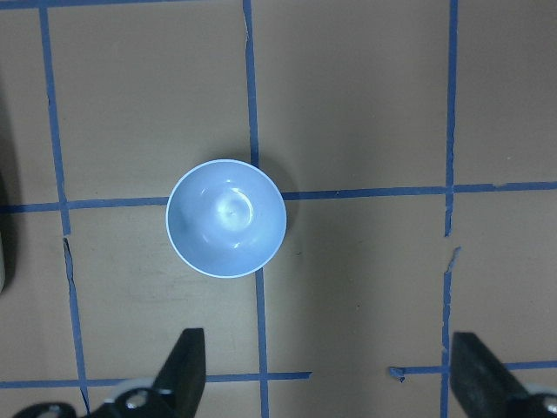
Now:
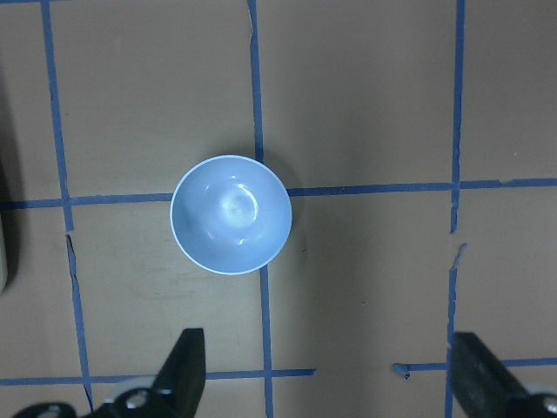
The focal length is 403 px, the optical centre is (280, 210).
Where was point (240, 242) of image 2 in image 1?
[235, 246]
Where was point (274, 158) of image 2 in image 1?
[269, 162]
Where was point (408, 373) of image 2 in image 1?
[403, 376]
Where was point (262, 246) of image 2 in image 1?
[257, 250]
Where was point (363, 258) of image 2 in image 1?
[358, 261]
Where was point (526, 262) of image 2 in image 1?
[520, 265]
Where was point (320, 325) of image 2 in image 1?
[316, 328]
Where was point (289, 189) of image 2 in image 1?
[284, 193]
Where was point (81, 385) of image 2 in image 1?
[78, 388]
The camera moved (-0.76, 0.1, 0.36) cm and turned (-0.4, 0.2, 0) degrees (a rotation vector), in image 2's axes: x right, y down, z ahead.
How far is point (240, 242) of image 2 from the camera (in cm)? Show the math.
In image 1: (235, 246)
Lens distortion: small
Corrected for the turn = (235, 246) rotated by (0.4, -0.2, 0) degrees = (234, 243)
Disparity in x = 234 − 240 = -6 px, too small to triangulate
Depth by eye ≈ 49.8 cm
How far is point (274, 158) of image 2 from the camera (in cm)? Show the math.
In image 1: (269, 162)
Lens distortion: small
Corrected for the turn = (269, 162) rotated by (0.4, -0.2, 0) degrees = (268, 159)
Disparity in x = 268 − 274 = -6 px, too small to triangulate
Depth by eye ≈ 49.5 cm
